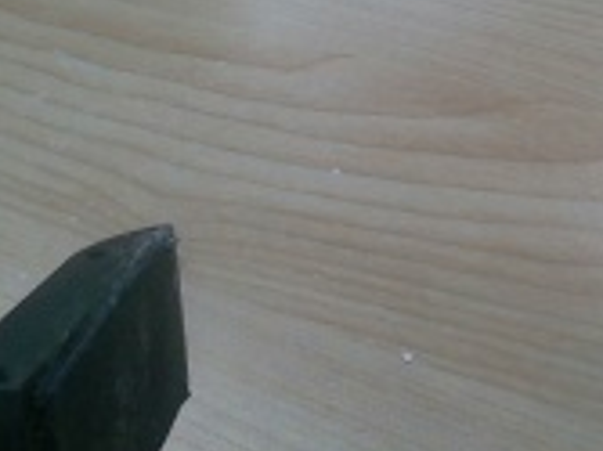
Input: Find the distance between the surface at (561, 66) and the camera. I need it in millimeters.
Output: That's 218 millimeters.
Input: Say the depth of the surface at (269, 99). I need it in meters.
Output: The camera is 0.229 meters from the surface at (269, 99).
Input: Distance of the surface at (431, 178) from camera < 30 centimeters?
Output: Yes.
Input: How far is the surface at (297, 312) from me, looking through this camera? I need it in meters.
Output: About 0.174 meters.
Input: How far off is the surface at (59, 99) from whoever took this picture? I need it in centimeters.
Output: Its depth is about 24.2 centimeters.
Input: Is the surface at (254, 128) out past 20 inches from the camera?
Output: No.
